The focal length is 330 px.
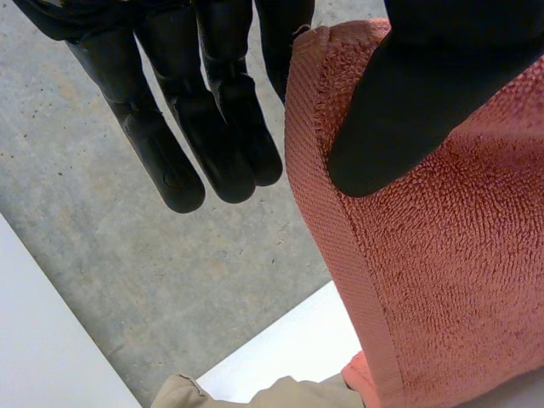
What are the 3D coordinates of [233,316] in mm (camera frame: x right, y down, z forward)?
(-77, 215, 653)

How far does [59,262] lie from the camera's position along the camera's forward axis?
24.37 inches

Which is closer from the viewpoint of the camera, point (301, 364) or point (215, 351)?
point (301, 364)

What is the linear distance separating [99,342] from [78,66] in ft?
1.723

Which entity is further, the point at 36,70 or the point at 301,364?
the point at 36,70

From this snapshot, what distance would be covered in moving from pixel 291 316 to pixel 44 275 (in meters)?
0.462

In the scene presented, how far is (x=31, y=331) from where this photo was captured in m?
0.538

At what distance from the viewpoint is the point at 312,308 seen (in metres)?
0.594

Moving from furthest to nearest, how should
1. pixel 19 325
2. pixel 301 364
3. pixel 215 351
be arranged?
pixel 215 351 → pixel 19 325 → pixel 301 364

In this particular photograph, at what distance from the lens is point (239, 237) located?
65.7 centimetres

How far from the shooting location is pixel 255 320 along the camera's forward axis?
0.657m

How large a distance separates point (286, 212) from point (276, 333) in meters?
0.228

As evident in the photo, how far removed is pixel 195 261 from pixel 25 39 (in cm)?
52.4

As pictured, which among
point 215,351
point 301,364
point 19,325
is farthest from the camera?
point 215,351

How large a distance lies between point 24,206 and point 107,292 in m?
0.221

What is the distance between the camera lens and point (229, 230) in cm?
65.5

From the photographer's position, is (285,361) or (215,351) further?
(215,351)

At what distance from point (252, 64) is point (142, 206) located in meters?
0.357

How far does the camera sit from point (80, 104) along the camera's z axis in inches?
24.74

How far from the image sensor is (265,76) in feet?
2.196

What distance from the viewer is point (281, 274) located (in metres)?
0.665

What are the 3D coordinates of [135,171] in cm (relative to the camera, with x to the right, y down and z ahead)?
(-26.3, -6.8, 63.7)

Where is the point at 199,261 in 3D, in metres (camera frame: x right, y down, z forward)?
(-0.142, 0.106, 0.648)
